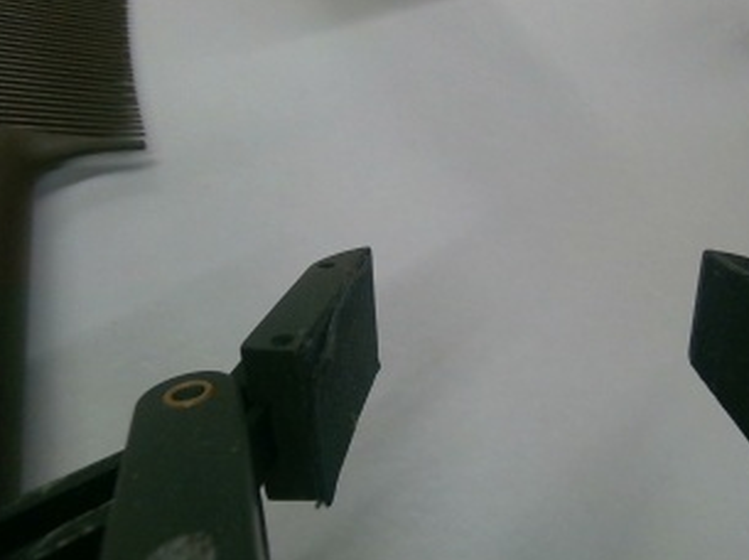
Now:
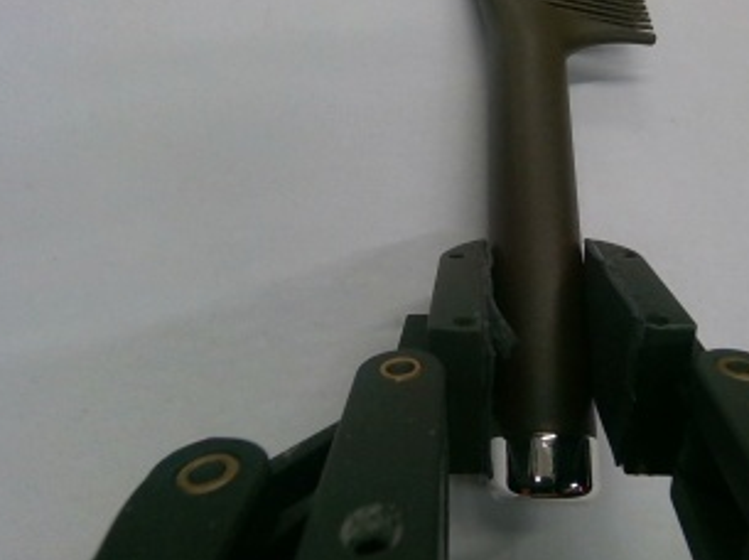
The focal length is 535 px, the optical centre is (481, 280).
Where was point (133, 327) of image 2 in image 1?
out of view
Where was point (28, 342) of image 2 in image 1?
out of view
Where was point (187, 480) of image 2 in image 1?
on the gripper
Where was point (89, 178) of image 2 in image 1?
out of view
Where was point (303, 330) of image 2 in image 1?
out of view
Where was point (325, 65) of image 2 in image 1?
out of view
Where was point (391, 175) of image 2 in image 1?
out of view
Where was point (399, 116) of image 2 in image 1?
out of view
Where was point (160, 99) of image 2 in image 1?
out of view
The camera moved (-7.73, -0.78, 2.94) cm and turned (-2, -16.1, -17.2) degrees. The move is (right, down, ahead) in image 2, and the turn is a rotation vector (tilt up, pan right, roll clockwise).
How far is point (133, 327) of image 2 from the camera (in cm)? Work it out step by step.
Same point in image 1: out of view, so can't triangulate
Depth by eye ≈ 9.8 cm
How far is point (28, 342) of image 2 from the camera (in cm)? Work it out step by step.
Same point in image 1: out of view, so can't triangulate
Depth by eye ≈ 9.3 cm
